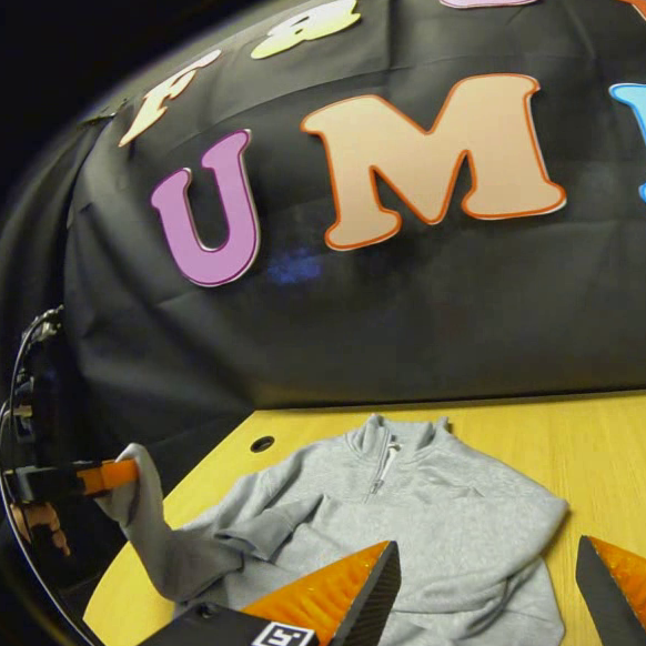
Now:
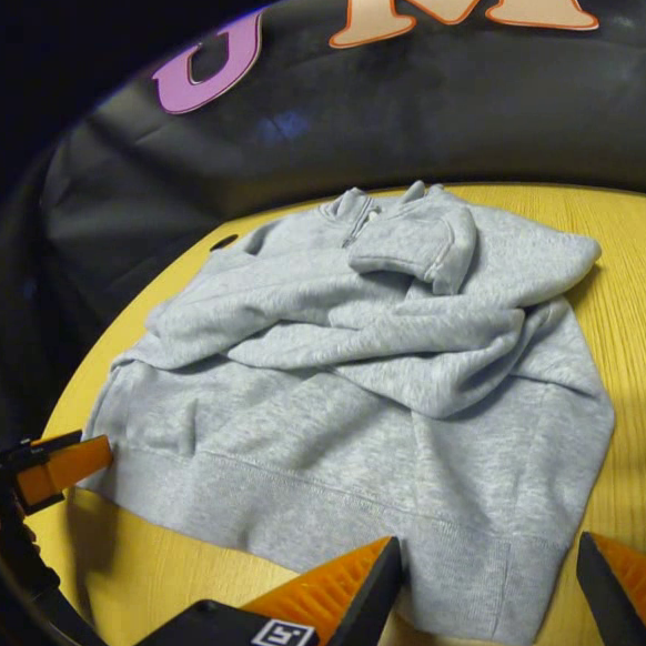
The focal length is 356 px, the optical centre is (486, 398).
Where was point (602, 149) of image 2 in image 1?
[577, 362]
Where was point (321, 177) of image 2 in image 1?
[342, 392]
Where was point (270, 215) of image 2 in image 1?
[301, 423]
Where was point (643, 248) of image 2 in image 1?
[608, 476]
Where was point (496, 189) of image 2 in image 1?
[492, 415]
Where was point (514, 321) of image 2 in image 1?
[501, 594]
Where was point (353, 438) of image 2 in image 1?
out of view
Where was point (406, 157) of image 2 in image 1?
[413, 380]
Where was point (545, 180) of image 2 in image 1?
[532, 395]
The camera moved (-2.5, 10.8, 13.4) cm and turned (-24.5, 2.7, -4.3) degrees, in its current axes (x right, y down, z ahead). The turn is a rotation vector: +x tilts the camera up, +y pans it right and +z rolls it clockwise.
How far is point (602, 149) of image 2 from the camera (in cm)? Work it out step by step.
Match in image 1: (577, 362)
Lens distortion: too large to triangulate
Depth ≈ 36.2 cm
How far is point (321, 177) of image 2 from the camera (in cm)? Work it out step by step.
Match in image 1: (342, 392)
Lens distortion: too large to triangulate
Depth ≈ 42.6 cm
